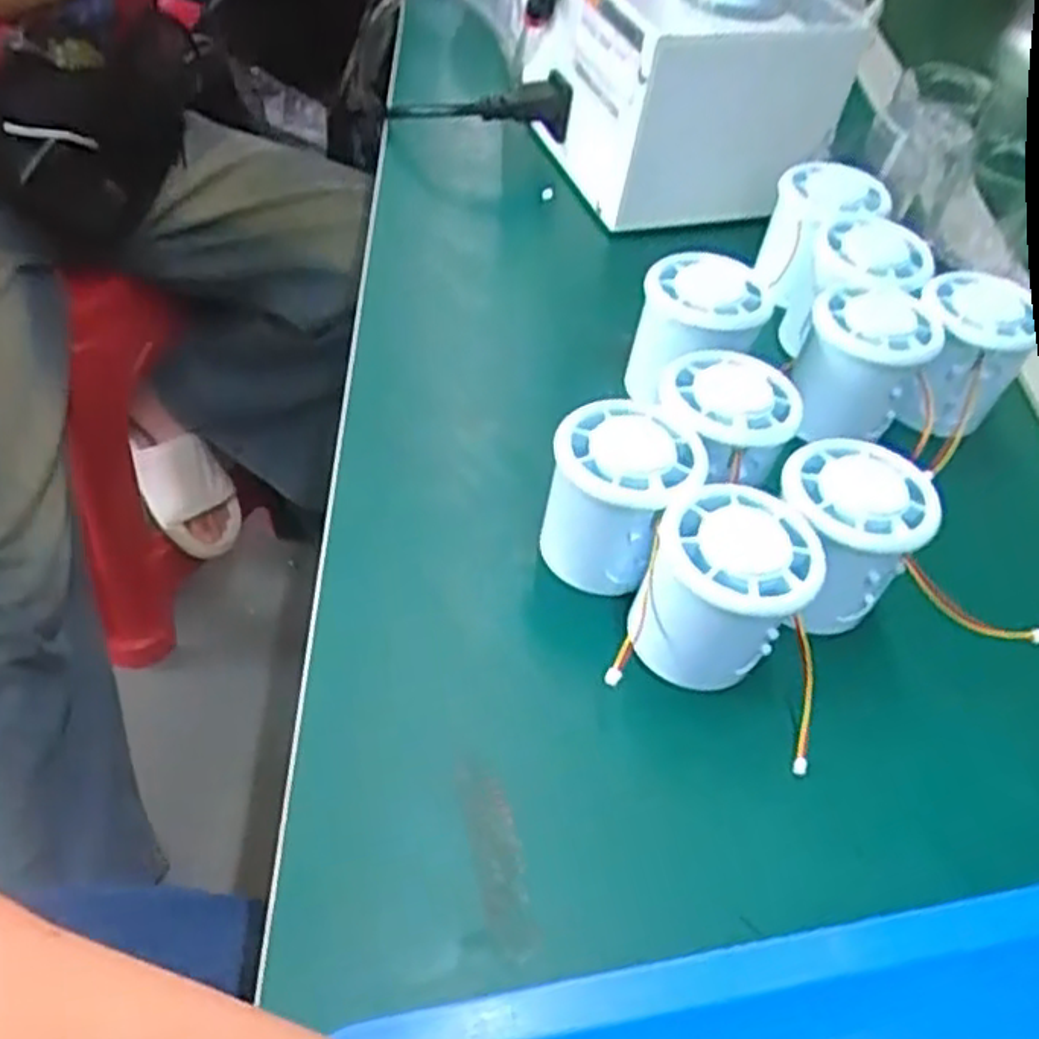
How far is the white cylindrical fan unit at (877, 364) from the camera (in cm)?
44.8
